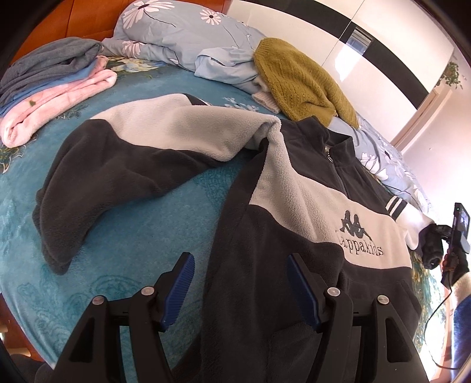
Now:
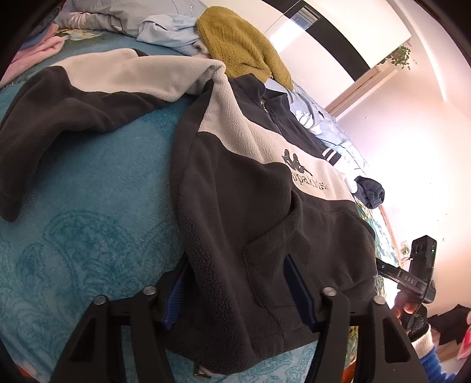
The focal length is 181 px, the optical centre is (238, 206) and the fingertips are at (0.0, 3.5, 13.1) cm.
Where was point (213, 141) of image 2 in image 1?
[262, 218]
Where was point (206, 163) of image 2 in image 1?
[249, 246]
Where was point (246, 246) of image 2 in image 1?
[273, 333]
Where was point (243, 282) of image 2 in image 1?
[261, 362]
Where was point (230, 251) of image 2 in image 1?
[256, 335]
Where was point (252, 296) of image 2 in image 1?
[264, 376]
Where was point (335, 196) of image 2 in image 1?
[391, 262]
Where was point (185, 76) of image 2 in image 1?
[237, 135]
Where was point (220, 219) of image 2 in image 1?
[257, 305]
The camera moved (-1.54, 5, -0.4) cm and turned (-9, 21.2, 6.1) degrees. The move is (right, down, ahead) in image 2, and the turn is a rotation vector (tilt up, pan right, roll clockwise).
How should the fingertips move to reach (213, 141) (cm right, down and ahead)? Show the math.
In image 1: (262, 218)
Lens distortion: small
Without the rotation = (262, 218) rotated by (9, -21.2, -6.1) degrees = (194, 190)
Parallax in y = 190 - 141 = 49 px
Pixels from centre = 190 - 206 = -16 px
Depth = (focal length · move down - pixels from centre · move ahead) / parallax = (181 · 5 - (-16) · (-0.4)) / 49 = (905 - 6.4) / 49 = 898.6 / 49 = 18.3 cm
Right of the camera ≈ -2.6 cm
Down from the camera ≈ -6.9 cm
Offset = (right, down, depth) - fingertips = (-2.6, -6.9, 18.3) - (0.0, 3.5, 13.1) = (-2.6, -10.4, 5.2) cm
If I closed now, would that point be between the fingertips? no
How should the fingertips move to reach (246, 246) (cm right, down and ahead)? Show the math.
In image 1: (273, 333)
Lens distortion: too large to triangulate
Depth ≈ 14.4 cm
Right of the camera = (x - centre x) · depth / focal length = (246 - 238) · 14.4 / 181 = 0.6 cm
Down from the camera = (y - centre y) · depth / focal length = (246 - 206) · 14.4 / 181 = 3.2 cm
Offset = (right, down, depth) - fingertips = (0.6, 3.2, 14.4) - (0.0, 3.5, 13.1) = (0.6, -0.3, 1.3) cm
If I closed now, would that point be between the fingertips? maybe
